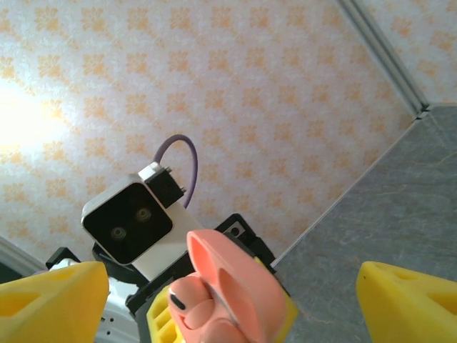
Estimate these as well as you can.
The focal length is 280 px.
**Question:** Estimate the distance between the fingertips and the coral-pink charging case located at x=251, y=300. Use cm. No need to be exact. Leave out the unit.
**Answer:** 1

